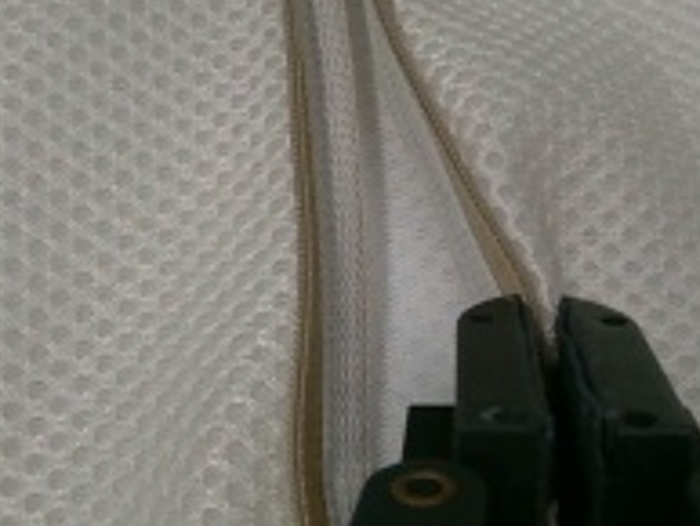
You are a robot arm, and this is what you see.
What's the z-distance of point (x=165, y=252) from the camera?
104 mm
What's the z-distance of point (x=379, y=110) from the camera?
114 mm
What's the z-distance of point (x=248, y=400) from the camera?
91 mm
